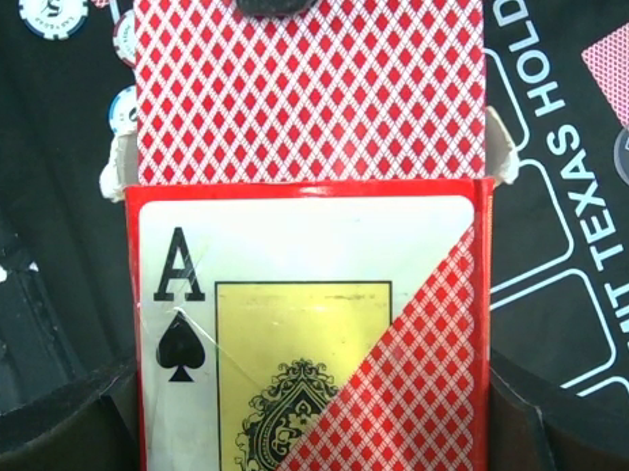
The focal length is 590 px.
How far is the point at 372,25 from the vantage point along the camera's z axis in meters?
0.103

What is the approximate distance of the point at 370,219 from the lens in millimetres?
102

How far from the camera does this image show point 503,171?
4.07 inches

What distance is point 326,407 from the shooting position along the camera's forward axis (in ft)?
0.336

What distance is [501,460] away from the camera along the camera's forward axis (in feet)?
0.208

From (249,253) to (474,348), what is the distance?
0.139 feet

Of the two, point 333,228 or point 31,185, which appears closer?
point 333,228

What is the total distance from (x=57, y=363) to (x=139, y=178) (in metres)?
0.288

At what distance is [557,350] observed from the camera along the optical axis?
0.385 metres

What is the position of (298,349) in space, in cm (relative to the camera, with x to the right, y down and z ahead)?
(-0.3, 2.0, 10.3)

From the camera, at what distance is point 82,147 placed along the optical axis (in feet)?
1.188

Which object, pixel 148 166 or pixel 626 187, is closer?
pixel 148 166

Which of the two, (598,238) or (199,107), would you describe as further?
(598,238)

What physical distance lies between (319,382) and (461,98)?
5.5cm

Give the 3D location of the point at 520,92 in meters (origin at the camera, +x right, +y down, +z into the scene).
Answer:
(0.136, -0.094, 0.389)

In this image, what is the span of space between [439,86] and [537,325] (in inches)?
12.61

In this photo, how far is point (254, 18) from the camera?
4.14 inches

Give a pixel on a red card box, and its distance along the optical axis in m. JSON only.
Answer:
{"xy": [307, 376], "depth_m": 0.103}
